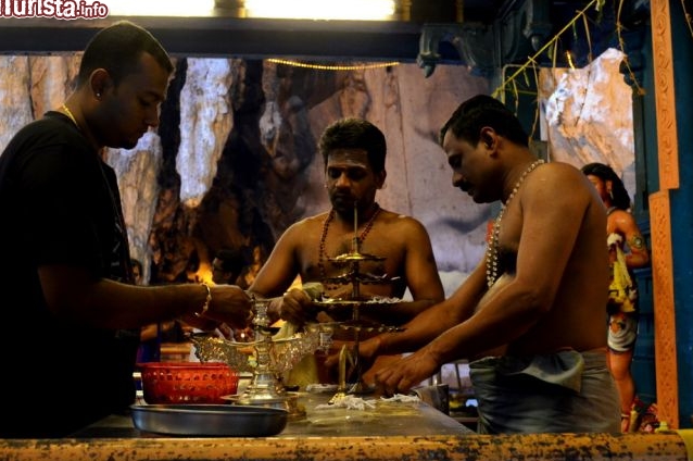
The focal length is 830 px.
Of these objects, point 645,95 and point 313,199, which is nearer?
point 645,95

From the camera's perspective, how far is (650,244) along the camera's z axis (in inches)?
289

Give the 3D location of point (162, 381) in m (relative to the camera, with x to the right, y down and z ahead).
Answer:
(-0.48, 0.39, 2.12)

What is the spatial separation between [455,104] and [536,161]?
1498cm

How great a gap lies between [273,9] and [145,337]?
311cm

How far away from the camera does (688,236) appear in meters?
5.12

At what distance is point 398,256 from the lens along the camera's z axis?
11.8ft

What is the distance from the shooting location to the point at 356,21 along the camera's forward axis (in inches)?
292

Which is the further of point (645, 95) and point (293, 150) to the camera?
point (293, 150)

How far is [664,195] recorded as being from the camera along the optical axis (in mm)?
5242

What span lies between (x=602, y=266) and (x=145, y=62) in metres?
1.53

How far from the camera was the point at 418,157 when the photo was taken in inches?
679

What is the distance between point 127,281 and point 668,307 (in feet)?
13.1

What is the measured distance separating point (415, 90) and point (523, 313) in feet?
50.7

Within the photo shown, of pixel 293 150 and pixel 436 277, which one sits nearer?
pixel 436 277

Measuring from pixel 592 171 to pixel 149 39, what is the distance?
5727 millimetres

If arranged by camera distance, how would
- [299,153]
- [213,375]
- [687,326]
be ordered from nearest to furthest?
[213,375] → [687,326] → [299,153]

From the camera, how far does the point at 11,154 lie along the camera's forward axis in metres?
1.94

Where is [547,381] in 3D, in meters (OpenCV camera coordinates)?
(0.60, 0.45, 2.45)

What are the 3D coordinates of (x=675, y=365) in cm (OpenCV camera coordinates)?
(204, 84, 513)

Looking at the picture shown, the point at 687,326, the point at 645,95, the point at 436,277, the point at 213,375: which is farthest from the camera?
the point at 645,95

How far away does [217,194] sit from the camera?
17.6m

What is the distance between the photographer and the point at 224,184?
17578 millimetres
